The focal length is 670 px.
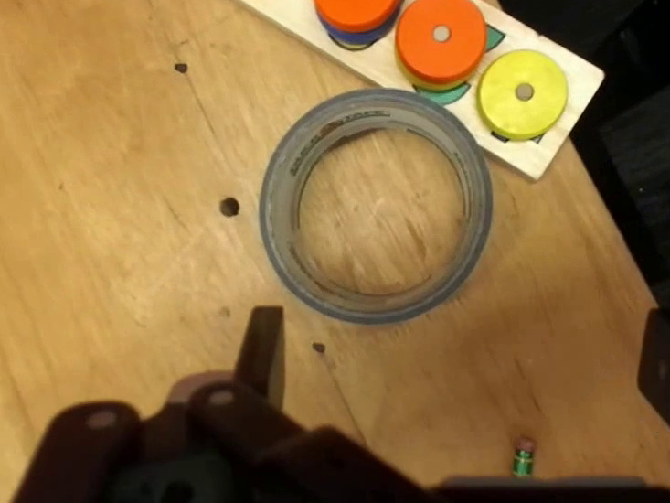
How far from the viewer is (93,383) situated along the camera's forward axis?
0.322 m

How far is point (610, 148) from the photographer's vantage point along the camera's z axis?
115.9 cm

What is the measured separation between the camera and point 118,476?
100 millimetres

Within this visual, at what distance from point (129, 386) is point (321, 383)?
9.2 cm

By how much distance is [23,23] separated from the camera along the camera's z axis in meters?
0.324

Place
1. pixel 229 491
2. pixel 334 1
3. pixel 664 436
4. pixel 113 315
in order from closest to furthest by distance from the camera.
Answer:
pixel 229 491, pixel 334 1, pixel 664 436, pixel 113 315

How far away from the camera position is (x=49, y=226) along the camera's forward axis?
0.324m

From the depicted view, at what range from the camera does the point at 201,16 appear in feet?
1.029

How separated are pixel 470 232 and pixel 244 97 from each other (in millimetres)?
127

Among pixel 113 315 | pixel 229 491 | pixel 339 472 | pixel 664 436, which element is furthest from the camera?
pixel 113 315

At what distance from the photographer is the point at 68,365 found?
1.060 ft

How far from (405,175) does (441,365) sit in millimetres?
87

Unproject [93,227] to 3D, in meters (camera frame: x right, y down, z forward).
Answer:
(-0.115, -0.012, 0.321)

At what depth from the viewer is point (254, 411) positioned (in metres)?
0.113

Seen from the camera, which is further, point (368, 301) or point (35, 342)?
point (35, 342)

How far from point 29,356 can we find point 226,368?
97 millimetres

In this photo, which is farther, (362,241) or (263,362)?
(362,241)

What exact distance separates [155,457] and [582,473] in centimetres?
23.9

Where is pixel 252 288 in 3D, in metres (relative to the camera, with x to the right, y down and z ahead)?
(-0.038, 0.017, 0.312)

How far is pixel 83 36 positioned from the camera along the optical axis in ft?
1.052

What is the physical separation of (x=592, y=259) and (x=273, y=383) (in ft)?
0.680

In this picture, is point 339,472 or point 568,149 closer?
point 339,472

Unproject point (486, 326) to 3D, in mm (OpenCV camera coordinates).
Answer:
(68, 34, 300)
